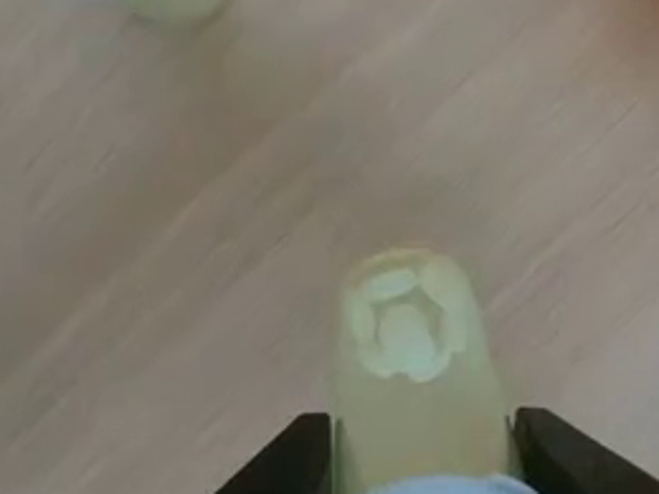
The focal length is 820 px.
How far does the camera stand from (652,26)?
14.4cm

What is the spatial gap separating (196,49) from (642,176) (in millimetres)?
82

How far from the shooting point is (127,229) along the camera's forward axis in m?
0.145

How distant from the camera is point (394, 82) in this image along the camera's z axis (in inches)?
5.66

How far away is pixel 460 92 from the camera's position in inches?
5.69

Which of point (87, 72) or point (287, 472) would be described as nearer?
point (287, 472)

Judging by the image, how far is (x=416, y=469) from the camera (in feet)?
0.283

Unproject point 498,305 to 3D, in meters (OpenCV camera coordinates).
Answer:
(0.031, 0.011, 0.151)

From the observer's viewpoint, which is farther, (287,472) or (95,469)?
(95,469)

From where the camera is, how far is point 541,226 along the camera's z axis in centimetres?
14.9

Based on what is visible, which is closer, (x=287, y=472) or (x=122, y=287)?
(x=287, y=472)

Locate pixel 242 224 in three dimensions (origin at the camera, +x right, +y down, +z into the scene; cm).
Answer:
(-1.5, -0.4, 14.6)

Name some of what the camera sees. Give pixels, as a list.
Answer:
- yellowish bottle [409,355]

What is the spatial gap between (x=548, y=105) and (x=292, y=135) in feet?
0.148

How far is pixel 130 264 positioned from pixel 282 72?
4.3 cm

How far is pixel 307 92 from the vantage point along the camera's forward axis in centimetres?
14.3

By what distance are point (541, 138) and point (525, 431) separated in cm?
6.6

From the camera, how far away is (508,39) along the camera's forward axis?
14.4cm
